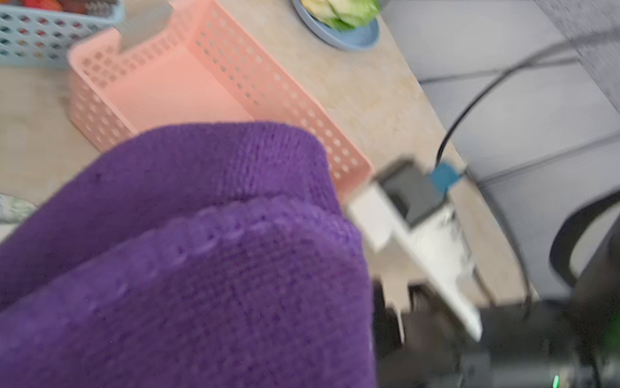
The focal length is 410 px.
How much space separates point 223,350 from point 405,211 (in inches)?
7.52

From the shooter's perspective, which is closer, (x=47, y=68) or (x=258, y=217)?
(x=258, y=217)

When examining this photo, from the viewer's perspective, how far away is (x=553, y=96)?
0.77 metres

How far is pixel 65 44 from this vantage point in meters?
0.35

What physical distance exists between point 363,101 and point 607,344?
51.6 centimetres

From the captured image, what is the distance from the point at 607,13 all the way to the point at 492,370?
683 mm

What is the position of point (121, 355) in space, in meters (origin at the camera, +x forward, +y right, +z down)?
(0.051, -0.024, 0.019)

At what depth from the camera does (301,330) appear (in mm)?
58

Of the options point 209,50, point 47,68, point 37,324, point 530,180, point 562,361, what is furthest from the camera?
point 530,180

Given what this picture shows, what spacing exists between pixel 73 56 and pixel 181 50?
188mm

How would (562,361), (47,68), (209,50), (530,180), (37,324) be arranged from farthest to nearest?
(530,180) > (209,50) > (47,68) > (562,361) > (37,324)

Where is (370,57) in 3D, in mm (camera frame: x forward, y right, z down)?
(782, 107, -239)

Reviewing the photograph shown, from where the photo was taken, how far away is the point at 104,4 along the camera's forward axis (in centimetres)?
36.7

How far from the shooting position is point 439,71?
0.86 meters

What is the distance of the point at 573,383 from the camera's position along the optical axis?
238 millimetres

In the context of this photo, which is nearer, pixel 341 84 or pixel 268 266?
pixel 268 266

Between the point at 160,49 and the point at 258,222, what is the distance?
0.45 metres

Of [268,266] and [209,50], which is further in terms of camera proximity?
[209,50]

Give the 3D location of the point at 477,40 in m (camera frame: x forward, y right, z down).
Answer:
(0.814, 0.302, -0.271)

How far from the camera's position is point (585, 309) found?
239 mm

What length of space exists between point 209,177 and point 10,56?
0.40m

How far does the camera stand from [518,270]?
2.484 feet

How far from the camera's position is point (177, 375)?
0.170 ft
